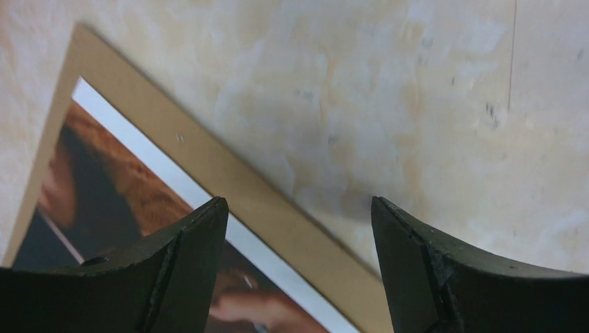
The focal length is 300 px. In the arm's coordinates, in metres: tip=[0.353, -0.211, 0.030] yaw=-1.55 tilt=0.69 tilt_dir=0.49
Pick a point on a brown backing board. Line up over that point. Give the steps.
Brown backing board: pixel (349, 284)
Spot straight below the gripper: (308, 195)
Offset right in the picture ≈ 0.024 m
Offset up in the picture ≈ -0.051 m
Picture right, in the arm's axes = (cos(yaw), sin(yaw)) = (cos(-1.55), sin(-1.55)) = (0.021, -1.000)
Picture up, in the arm's axes = (-sin(yaw), cos(yaw)) = (1.000, 0.021)
Move = offset right * picture right + offset up * picture up = 0.024 * (0.021, -1.000) + (-0.051) * (1.000, 0.021) = (-0.050, -0.025) m
Goal = tip + move = (0.353, -0.211) + (-0.050, -0.025) = (0.303, -0.236) m
Length of the move = sqrt((-0.050)^2 + (-0.025)^2) = 0.056 m
Lined up already (within 0.02 m)? 0.056 >= 0.02, so no
